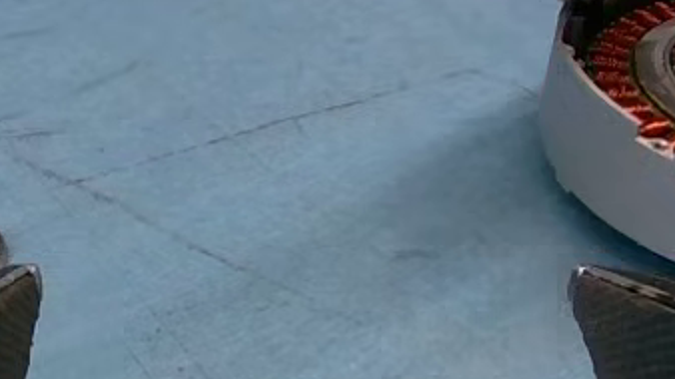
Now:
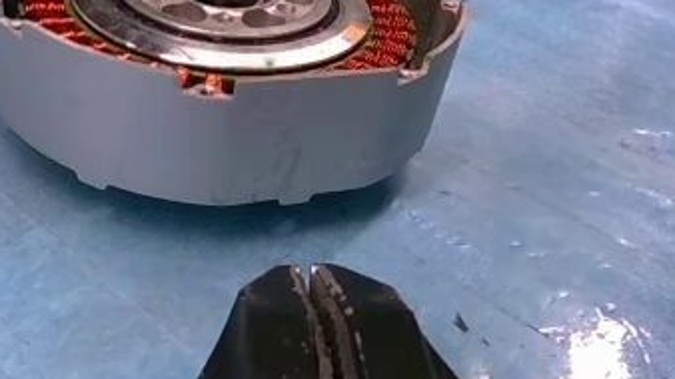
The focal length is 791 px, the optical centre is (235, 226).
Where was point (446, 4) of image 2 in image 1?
out of view
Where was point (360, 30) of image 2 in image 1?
out of view
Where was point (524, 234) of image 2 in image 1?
out of view
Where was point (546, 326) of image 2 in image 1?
out of view
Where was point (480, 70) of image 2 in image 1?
out of view
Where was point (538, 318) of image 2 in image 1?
out of view
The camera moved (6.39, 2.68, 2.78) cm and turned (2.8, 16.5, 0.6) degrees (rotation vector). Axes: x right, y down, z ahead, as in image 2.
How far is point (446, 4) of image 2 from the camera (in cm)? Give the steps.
In image 1: out of view, so can't triangulate
Depth ≈ 15.1 cm
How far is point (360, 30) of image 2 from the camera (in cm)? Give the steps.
In image 1: out of view, so can't triangulate
Depth ≈ 15.2 cm
